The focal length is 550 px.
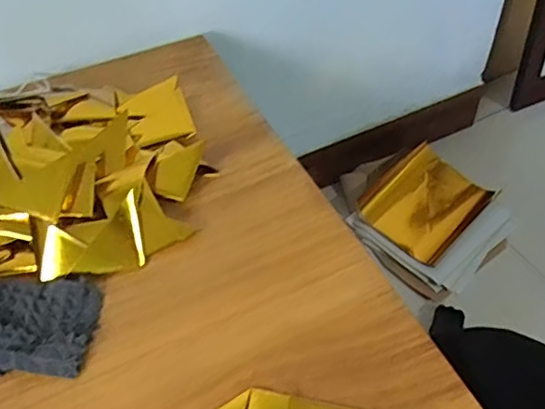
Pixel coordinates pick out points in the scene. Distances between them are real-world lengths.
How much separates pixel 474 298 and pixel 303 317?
0.629 meters

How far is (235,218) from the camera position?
0.545 metres

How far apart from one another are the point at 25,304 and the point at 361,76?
0.841 m

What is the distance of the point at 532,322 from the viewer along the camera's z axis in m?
0.952

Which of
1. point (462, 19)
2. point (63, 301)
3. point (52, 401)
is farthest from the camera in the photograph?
point (462, 19)

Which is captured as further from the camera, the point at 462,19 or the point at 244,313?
the point at 462,19

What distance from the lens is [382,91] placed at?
1141 millimetres

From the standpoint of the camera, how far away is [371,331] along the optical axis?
0.465m

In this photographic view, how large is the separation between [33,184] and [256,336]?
24.8cm

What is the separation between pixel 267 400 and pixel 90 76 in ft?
1.628

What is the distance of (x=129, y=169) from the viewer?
0.566 m

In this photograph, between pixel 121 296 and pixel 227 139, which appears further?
pixel 227 139

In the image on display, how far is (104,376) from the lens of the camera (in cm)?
45.0

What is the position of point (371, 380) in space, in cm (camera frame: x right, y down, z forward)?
(7.8, 14.0, 43.8)

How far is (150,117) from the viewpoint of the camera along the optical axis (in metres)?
0.641

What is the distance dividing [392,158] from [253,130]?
642mm

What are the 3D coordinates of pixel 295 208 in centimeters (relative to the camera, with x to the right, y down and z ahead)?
(2.3, 0.4, 54.7)

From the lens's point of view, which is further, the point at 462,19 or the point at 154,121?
the point at 462,19

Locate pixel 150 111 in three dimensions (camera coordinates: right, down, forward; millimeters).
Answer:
(-143, -109, 645)

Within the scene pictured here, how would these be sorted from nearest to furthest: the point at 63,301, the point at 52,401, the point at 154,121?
the point at 52,401 < the point at 63,301 < the point at 154,121

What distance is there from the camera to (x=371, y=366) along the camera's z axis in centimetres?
44.5

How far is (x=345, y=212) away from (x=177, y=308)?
0.667m

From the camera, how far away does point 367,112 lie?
45.24 inches
